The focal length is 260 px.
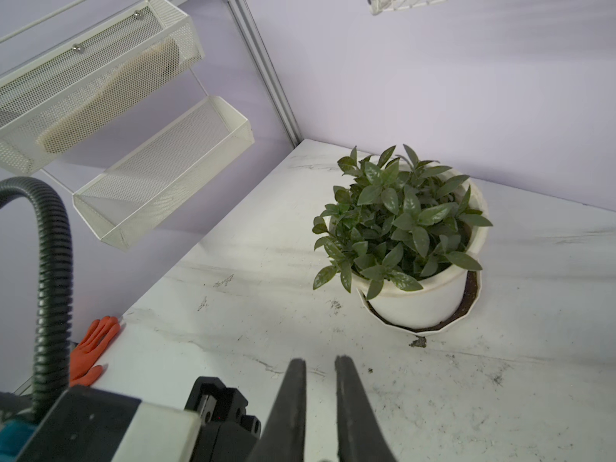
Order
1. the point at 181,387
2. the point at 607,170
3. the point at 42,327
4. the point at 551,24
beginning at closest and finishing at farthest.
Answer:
1. the point at 42,327
2. the point at 551,24
3. the point at 607,170
4. the point at 181,387

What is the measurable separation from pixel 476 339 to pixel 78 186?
0.699 m

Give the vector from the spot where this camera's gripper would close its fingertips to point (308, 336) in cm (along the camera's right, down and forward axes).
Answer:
(-0.1, 9.9, 29.6)

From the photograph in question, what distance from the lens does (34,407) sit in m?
0.095

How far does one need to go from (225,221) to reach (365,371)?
1.572ft

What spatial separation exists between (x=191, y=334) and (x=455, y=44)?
0.598m

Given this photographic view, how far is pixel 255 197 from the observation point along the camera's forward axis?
2.228 feet

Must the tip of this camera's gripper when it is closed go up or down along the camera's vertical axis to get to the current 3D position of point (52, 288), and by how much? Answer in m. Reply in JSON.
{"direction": "up", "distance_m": 0.029}

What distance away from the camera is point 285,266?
1.622ft

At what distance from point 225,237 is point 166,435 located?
21.99 inches

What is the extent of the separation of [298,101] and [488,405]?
2.181ft

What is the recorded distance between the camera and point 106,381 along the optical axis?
0.503m

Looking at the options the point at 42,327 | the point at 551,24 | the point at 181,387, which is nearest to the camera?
the point at 42,327

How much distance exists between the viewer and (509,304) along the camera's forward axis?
1.010 feet

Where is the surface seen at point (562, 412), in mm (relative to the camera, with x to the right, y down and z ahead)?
(243, 162, 241)

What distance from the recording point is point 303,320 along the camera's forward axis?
0.413 metres

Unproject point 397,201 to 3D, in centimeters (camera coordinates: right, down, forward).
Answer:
(7.6, -2.4, 21.5)

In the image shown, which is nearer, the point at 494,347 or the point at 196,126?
the point at 494,347

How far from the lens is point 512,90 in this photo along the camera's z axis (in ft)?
1.032

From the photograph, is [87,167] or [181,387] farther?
[87,167]

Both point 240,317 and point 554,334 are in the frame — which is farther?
point 240,317

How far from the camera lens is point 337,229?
0.273 metres

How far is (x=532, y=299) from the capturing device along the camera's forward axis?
0.987ft

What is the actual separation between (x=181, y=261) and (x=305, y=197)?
0.333 m

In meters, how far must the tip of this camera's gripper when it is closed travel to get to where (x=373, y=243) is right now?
0.178

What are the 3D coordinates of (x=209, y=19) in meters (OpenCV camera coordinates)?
(-0.210, -0.425, 0.551)

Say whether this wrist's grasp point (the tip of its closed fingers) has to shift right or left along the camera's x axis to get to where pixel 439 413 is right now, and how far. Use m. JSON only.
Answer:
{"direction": "right", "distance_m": 0.139}
